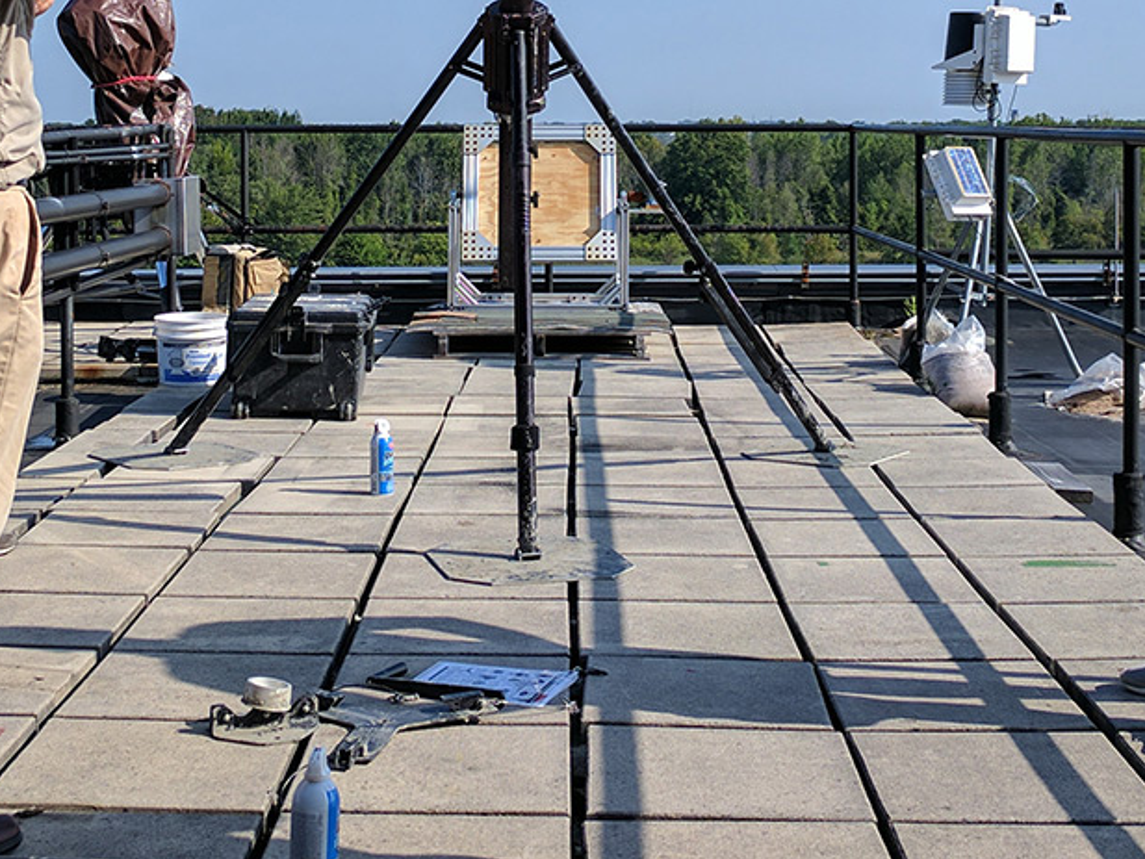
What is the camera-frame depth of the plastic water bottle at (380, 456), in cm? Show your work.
Opposite edges: (381, 417), (382, 495)
True size across the view ≈ 20.2 cm
Size in pixels = sqrt((382 - 381)^2 + (495 - 417)^2) = 78 px
Focal length ≈ 1680 px
Depth = focal length * true size / size in pixels = 1680 * 20.2 / 78 = 435.1 cm
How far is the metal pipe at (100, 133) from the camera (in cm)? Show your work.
Opposite edges: (42, 133), (155, 132)
True size across the view ≈ 31.7 cm
Size in pixels = sqrt((155 - 42)^2 + (133 - 132)^2) = 113 px
Depth = focal length * true size / size in pixels = 1680 * 31.7 / 113 = 471.3 cm
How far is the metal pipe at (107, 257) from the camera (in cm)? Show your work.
Opposite edges: (41, 271), (170, 234)
True size across the view ≈ 36.6 cm
Size in pixels = sqrt((170 - 41)^2 + (271 - 234)^2) = 134 px
Depth = focal length * true size / size in pixels = 1680 * 36.6 / 134 = 458.9 cm
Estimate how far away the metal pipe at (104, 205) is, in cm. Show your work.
Opposite edges: (37, 213), (170, 193)
True size across the view ≈ 35.3 cm
Size in pixels = sqrt((170 - 37)^2 + (213 - 193)^2) = 134 px
Depth = focal length * true size / size in pixels = 1680 * 35.3 / 134 = 442.6 cm
